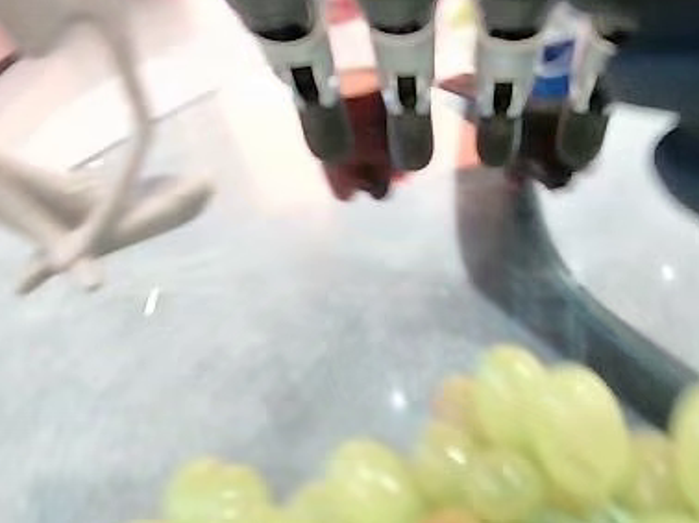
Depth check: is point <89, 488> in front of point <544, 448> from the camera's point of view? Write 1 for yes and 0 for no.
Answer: 0
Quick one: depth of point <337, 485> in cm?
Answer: ~17.1 centimeters
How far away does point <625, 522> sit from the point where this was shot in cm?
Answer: ~13.2 centimeters
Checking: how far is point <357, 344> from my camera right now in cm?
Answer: ~29.3 centimeters
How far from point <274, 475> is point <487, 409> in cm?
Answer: ~11.5 centimeters
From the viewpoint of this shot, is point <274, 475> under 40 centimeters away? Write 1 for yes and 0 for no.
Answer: 1
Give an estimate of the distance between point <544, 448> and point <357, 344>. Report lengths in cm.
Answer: ~15.2 centimeters
